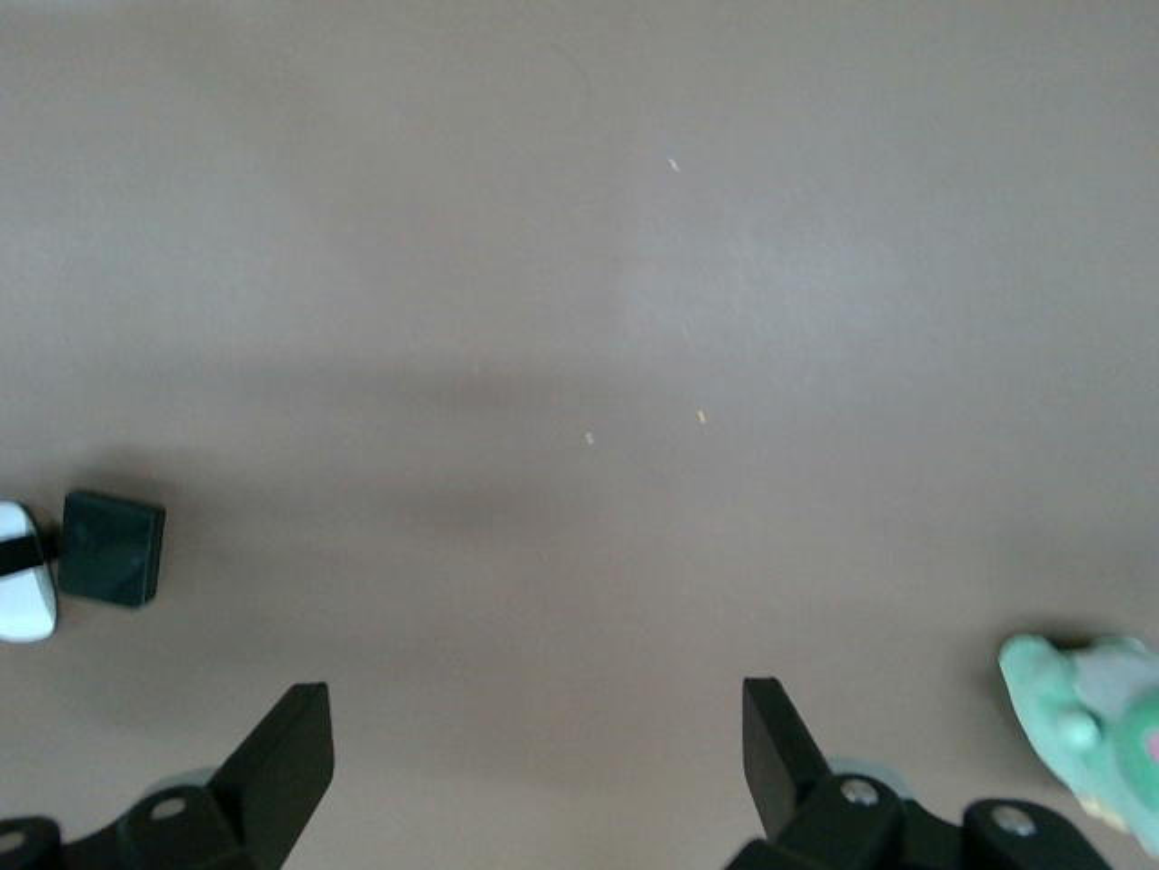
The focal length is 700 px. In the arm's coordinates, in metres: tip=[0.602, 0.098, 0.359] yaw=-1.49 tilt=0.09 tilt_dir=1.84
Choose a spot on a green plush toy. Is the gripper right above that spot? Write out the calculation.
Green plush toy: at (1083, 702)
Where the gripper would land: (605, 454)
Gap right in the picture ≈ 0.309 m
Gap up in the picture ≈ -0.148 m
Picture right, in the arm's axes = (cos(yaw), sin(yaw)) = (cos(-1.49), sin(-1.49)) = (0.081, -0.997)
Picture up, in the arm's axes = (-sin(yaw), cos(yaw)) = (0.997, 0.081)
Move = gap right · picture right + gap up · picture up = 0.309 · (0.081, -0.997) + (-0.148) · (0.997, 0.081) = (-0.123, -0.320) m
New position = tip + move = (0.602, 0.098) + (-0.123, -0.320) = (0.479, -0.222) m
Length of the move = √((-0.123)² + (-0.320)²) = 0.343 m
Lined up (within 0.02 m)? 0.343 ≥ 0.02, so no
